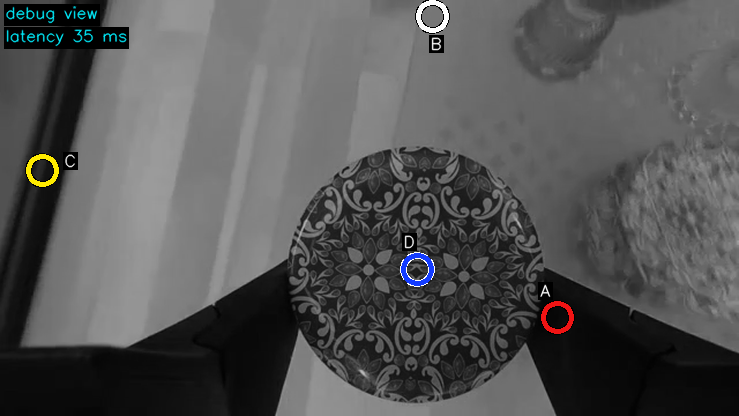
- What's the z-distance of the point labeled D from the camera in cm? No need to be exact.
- 9 centimetres
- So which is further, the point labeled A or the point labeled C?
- the point labeled C
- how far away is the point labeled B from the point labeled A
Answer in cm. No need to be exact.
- 15 centimetres
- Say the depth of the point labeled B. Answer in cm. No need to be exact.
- 18 centimetres
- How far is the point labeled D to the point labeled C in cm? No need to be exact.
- 36 centimetres
